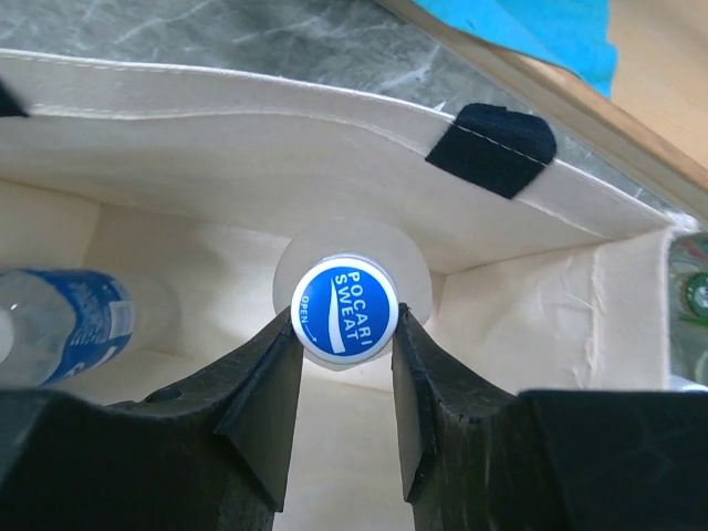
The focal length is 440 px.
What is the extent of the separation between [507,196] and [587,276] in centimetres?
4.8

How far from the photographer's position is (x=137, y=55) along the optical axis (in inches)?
15.34

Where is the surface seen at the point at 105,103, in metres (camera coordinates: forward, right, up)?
(0.155, -0.093, 0.058)

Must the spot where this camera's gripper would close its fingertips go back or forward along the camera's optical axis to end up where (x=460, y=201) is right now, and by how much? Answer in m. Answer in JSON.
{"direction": "forward", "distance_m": 0.063}

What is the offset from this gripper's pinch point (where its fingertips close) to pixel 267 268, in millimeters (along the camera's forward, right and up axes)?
(237, -80, 14)

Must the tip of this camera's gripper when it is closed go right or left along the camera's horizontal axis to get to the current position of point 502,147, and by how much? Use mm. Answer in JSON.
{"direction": "right", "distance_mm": 56}

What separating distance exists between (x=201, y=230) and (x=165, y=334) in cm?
9.5

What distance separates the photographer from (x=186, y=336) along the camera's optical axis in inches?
14.85

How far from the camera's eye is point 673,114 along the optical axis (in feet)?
1.40

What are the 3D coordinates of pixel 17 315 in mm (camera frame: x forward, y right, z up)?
(200, -161, -25)

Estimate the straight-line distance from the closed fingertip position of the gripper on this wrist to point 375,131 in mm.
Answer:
75

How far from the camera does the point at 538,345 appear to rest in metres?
0.21

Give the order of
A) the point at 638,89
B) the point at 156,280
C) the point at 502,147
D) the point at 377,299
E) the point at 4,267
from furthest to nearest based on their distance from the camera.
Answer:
1. the point at 638,89
2. the point at 156,280
3. the point at 4,267
4. the point at 502,147
5. the point at 377,299

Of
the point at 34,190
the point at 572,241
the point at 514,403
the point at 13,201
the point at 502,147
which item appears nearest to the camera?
the point at 514,403

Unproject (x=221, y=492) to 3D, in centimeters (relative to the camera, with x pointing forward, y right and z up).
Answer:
(6.9, -2.2, -3.7)

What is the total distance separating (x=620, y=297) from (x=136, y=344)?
11.81 inches

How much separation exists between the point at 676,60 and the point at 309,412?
19.09 inches

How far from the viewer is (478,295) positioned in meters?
0.29

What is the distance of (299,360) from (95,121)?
121 mm

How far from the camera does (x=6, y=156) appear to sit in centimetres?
19.8

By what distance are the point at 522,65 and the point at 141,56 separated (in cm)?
34.0

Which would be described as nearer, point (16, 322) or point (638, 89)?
point (16, 322)

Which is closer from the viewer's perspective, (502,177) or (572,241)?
(502,177)

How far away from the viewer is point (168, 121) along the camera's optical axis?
170 millimetres

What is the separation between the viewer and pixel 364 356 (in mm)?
118

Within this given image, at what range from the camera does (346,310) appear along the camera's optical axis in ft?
0.39

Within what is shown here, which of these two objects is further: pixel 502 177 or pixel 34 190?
pixel 34 190
